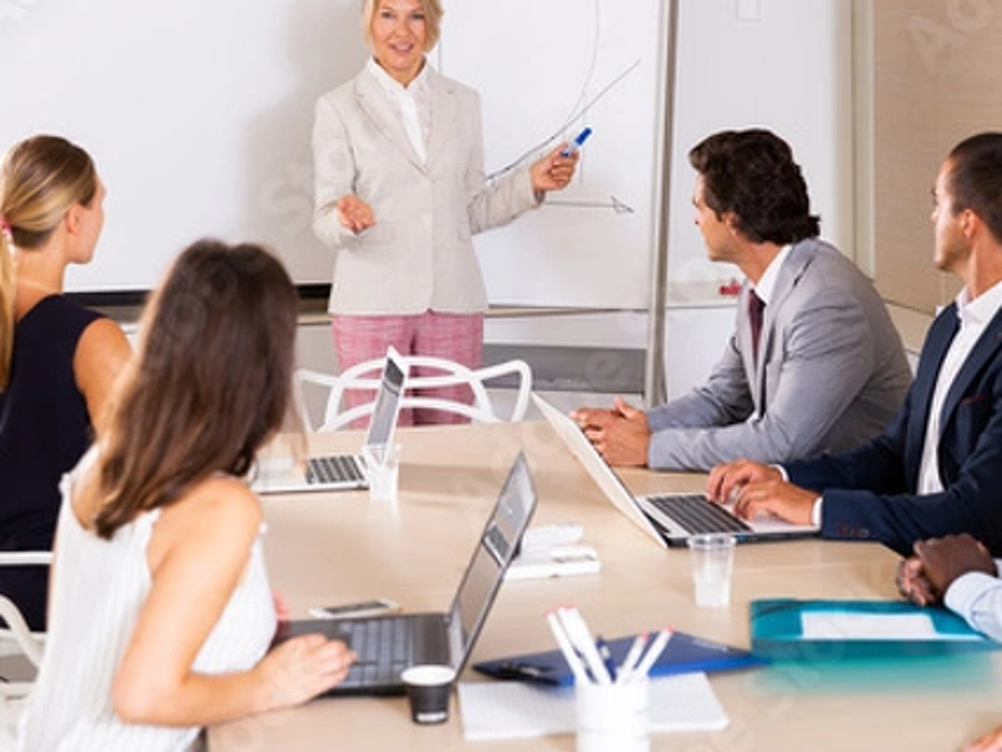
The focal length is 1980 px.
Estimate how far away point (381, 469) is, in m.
3.41
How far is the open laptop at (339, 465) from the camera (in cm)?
355.5
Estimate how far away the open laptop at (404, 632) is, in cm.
236.9
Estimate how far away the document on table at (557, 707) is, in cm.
215.6
